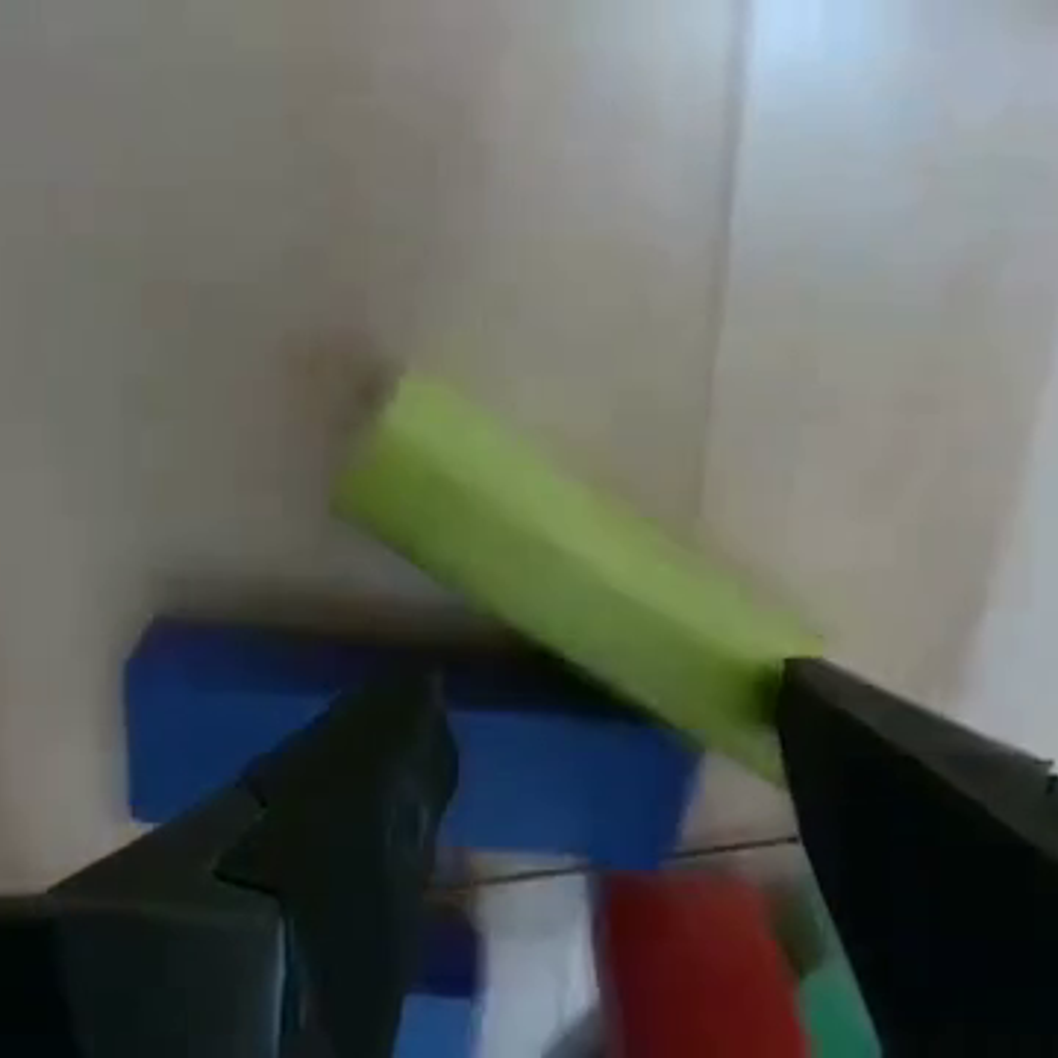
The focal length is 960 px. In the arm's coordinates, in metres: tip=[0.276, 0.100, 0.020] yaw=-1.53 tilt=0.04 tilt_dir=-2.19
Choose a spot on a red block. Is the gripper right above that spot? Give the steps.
Red block: at (695, 956)
Spot straight below the gripper: (628, 693)
Error right in the picture: about 0.012 m
Error up in the picture: about -0.050 m
Picture right, in the arm's axes = (cos(yaw), sin(yaw)) = (cos(-1.53), sin(-1.53)) = (0.041, -0.999)
Picture up, in the arm's axes = (-sin(yaw), cos(yaw)) = (0.999, 0.041)
Move = error right * picture right + error up * picture up = 0.012 * (0.041, -0.999) + (-0.050) * (0.999, 0.041) = (-0.049, -0.014) m
Goal = tip + move = (0.276, 0.100) + (-0.049, -0.014) = (0.227, 0.086) m
Length of the move = sqrt((-0.049)^2 + (-0.014)^2) = 0.051 m
Lined up (within 0.02 m)? 0.051 >= 0.02, so no
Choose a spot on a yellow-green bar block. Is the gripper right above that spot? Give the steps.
Yellow-green bar block: at (562, 589)
Spot straight below the gripper: (628, 693)
Error right in the picture: about -0.008 m
Error up in the picture: about 0.013 m
Picture right, in the arm's axes = (cos(yaw), sin(yaw)) = (cos(-1.53), sin(-1.53)) = (0.041, -0.999)
Picture up, in the arm's axes = (-sin(yaw), cos(yaw)) = (0.999, 0.041)
Move = error right * picture right + error up * picture up = -0.008 * (0.041, -0.999) + 0.013 * (0.999, 0.041) = (0.013, 0.009) m
Goal = tip + move = (0.276, 0.100) + (0.013, 0.009) = (0.289, 0.109) m
Length of the move = sqrt(0.013^2 + 0.009^2) = 0.016 m
Lined up (within 0.02 m)? 0.016 < 0.02, so yes
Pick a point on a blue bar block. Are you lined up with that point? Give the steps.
Blue bar block: at (565, 780)
Spot straight below the gripper: (628, 693)
Error right in the picture: about -0.007 m
Error up in the picture: about -0.021 m
Picture right, in the arm's axes = (cos(yaw), sin(yaw)) = (cos(-1.53), sin(-1.53)) = (0.041, -0.999)
Picture up, in the arm's axes = (-sin(yaw), cos(yaw)) = (0.999, 0.041)
Move = error right * picture right + error up * picture up = -0.007 * (0.041, -0.999) + (-0.021) * (0.999, 0.041) = (-0.021, 0.006) m
Goal = tip + move = (0.276, 0.100) + (-0.021, 0.006) = (0.255, 0.106) m
Length of the move = sqrt((-0.021)^2 + 0.006^2) = 0.022 m
Lined up (within 0.02 m)? 0.022 >= 0.02, so no
